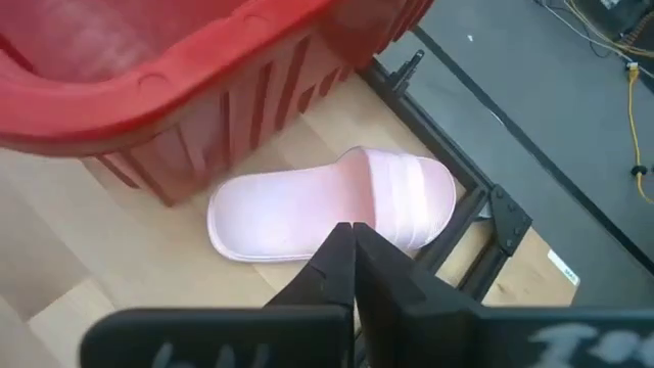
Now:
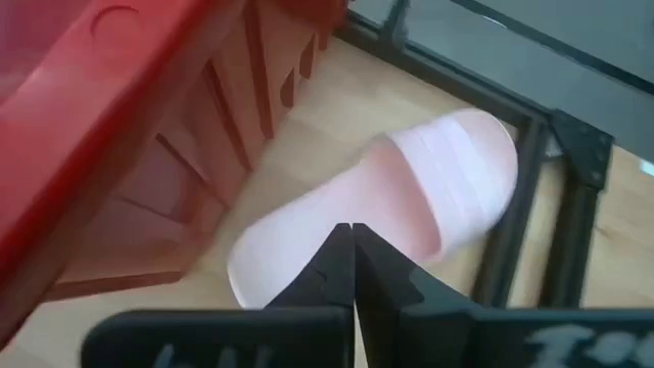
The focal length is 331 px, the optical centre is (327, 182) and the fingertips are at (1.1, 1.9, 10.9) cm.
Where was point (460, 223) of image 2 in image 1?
[393, 232]
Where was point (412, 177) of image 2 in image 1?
[370, 185]
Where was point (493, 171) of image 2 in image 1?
[432, 208]
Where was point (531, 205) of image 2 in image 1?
[454, 247]
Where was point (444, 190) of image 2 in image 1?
[390, 204]
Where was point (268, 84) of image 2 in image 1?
[294, 90]
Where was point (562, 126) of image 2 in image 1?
[497, 197]
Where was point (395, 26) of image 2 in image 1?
[401, 78]
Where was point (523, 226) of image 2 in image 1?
[443, 258]
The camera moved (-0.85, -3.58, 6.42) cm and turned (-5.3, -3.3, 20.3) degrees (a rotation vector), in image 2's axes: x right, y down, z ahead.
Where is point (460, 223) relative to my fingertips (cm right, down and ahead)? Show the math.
In image 1: (393, 232)
Lens distortion: small
Corrected for the turn = (393, 232) rotated by (5.3, 3.3, -20.3) degrees = (420, 173)
Disparity in y = 173 - 223 = -50 px
Pixels from centre = 173 - 182 = -9 px
Depth = (focal length * move down - pixels from centre * move ahead) / disparity = (331 * (-3.58) - (-9) * 6.42) / (-50) = (-1184.98 - (-57.78)) / (-50) = -1127.2 / (-50) = 22.5 cm
Right of the camera = (x - centre x) * depth / focal length = (460 - 327) * 22.5 / 331 = 9.0 cm
Down from the camera = (y - centre y) * depth / focal length = (223 - 182) * 22.5 / 331 = 2.8 cm
Offset = (right, down, depth) - fingertips = (9.0, 2.8, 22.5) - (1.1, 1.9, 10.9) = (7.9, 0.9, 11.6) cm
Between the fingers? no
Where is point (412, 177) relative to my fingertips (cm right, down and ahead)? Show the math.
In image 1: (370, 185)
Lens distortion: small
Corrected for the turn = (370, 185) rotated by (5.3, 3.3, -20.3) degrees = (382, 136)
Disparity in y = 136 - 177 = -41 px
Pixels from centre = 136 - 182 = -46 px
Depth = (focal length * move down - pixels from centre * move ahead) / disparity = (331 * (-3.58) - (-46) * 6.42) / (-41) = (-1184.98 - (-295.32)) / (-41) = -889.66 / (-41) = 21.7 cm
Right of the camera = (x - centre x) * depth / focal length = (412 - 327) * 21.7 / 331 = 5.6 cm
Down from the camera = (y - centre y) * depth / focal length = (177 - 182) * 21.7 / 331 = -0.3 cm
Offset = (right, down, depth) - fingertips = (5.6, -0.3, 21.7) - (1.1, 1.9, 10.9) = (4.5, -2.2, 10.8) cm
Between the fingers? no
